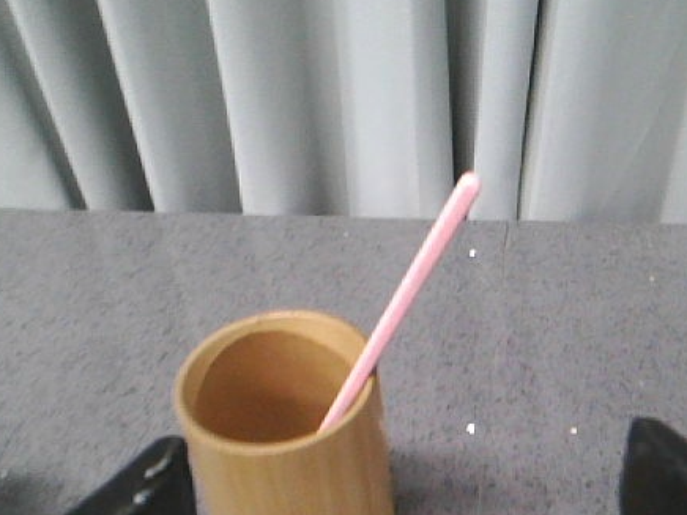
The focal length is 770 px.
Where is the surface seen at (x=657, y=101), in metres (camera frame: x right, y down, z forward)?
(0.241, -0.120, 0.585)

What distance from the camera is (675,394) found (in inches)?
17.68

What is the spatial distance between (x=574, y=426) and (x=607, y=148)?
0.835ft

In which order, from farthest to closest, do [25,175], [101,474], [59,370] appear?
[25,175], [59,370], [101,474]

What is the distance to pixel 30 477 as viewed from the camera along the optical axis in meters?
0.46

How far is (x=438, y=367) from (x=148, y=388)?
18.7cm

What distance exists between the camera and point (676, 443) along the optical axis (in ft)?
0.33

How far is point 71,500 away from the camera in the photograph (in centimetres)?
43.8

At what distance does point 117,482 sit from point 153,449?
11mm

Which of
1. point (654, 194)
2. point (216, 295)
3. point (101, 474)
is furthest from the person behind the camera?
point (654, 194)

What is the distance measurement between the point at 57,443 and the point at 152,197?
0.31 metres

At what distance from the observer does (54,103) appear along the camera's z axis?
0.67m

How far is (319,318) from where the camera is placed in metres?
0.33

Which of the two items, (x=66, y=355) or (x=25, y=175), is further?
(x=25, y=175)

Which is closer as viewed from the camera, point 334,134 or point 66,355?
point 66,355

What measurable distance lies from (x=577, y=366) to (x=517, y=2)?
254 millimetres

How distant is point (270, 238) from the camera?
64.7 centimetres

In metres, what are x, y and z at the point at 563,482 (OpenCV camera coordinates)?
(0.117, 0.120, 0.405)

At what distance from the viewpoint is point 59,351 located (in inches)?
21.73

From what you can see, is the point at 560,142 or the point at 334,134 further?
the point at 334,134

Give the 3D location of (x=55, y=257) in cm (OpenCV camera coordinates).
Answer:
(-23.3, 0.0, 65.6)

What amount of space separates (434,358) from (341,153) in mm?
238

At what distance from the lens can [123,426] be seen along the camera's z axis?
1.583ft
